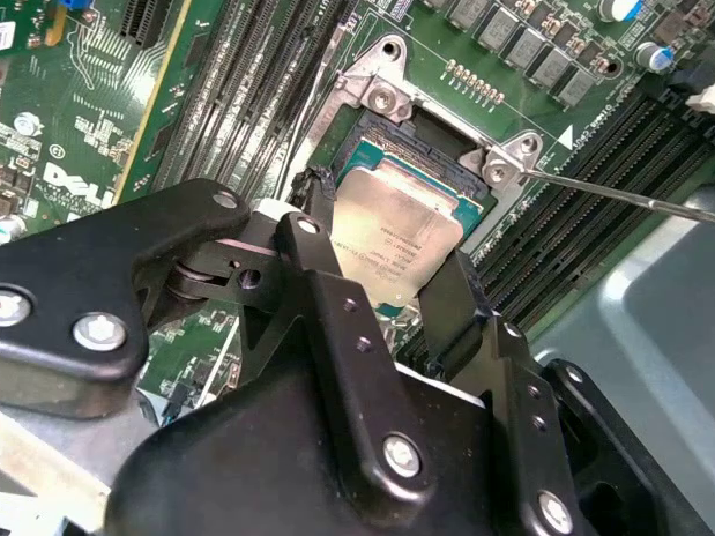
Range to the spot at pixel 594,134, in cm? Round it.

15

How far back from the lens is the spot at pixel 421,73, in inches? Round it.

6

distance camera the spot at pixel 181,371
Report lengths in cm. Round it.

22

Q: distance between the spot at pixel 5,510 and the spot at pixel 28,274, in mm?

219

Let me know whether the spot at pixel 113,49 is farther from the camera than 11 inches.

No.

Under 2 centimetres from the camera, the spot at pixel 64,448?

No.

